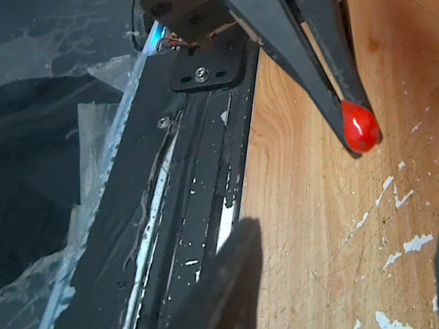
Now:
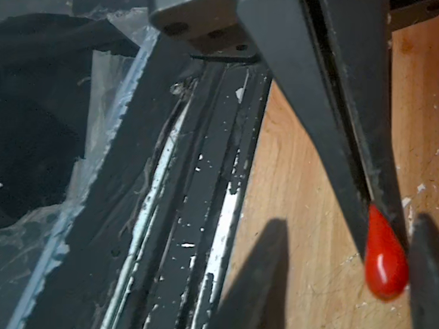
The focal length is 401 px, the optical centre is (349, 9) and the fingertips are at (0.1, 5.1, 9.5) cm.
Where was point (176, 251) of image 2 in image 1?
[180, 270]
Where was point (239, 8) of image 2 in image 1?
out of view
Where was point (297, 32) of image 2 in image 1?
out of view
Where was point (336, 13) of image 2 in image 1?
out of view
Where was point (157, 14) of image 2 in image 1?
out of view
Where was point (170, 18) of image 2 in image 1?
out of view
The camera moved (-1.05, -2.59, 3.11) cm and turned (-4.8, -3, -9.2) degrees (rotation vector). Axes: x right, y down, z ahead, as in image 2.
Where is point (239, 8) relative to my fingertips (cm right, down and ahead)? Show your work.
Match in image 1: out of view, so can't triangulate
Estimated depth ≈ 11.6 cm
Right of the camera = (x - centre x) × depth / focal length = (239 - 349) × 11.6 / 401 = -3.2 cm
Down from the camera = (y - centre y) × depth / focal length = (8 - 9) × 11.6 / 401 = 0.0 cm
Offset = (right, down, depth) - fingertips = (-3.2, 0.0, 11.6) - (0.1, 5.1, 9.5) = (-3.3, -5.1, 2.1) cm
Between the fingers? no
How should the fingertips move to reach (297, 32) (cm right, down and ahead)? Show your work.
Match in image 1: out of view, so can't triangulate
Estimated depth ≈ 11.3 cm
Right of the camera = (x - centre x) × depth / focal length = (297 - 349) × 11.3 / 401 = -1.5 cm
Down from the camera = (y - centre y) × depth / focal length = (32 - 9) × 11.3 / 401 = 0.6 cm
Offset = (right, down, depth) - fingertips = (-1.5, 0.6, 11.3) - (0.1, 5.1, 9.5) = (-1.6, -4.5, 1.8) cm
Between the fingers? no
